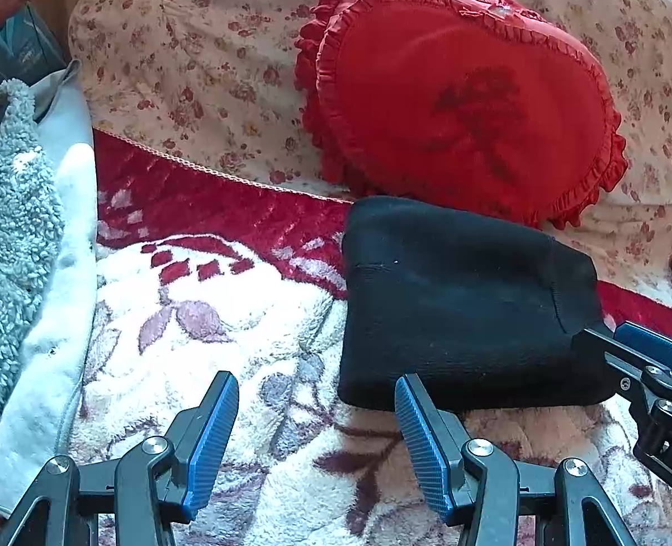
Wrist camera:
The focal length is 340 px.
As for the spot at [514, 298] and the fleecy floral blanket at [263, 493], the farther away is the spot at [514, 298].
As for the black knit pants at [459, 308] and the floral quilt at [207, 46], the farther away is the floral quilt.
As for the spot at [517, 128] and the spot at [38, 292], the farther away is the spot at [517, 128].
